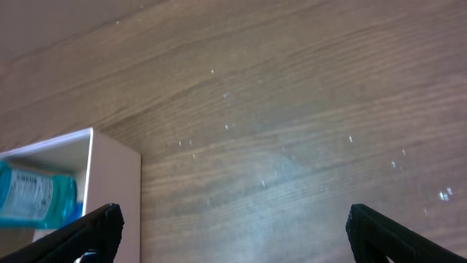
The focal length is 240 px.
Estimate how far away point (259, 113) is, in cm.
35.2
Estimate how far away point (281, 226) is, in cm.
28.4
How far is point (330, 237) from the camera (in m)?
0.267
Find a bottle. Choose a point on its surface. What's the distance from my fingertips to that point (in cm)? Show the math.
Where the fingertips would meet: at (230, 217), depth ≈ 9.5 cm
Bottle: at (38, 196), depth ≈ 31.4 cm
Ahead = object depth - fingertip depth = 31.4 - 9.5 = 21.9 cm
Right of the fingertips ≈ -25.8 cm
Down from the fingertips ≈ 5.3 cm
Total distance = sqrt(ahead^2 + right^2 + down^2) = sqrt(21.9^2 + (-25.8)^2 + 5.3^2) = 34.3 cm
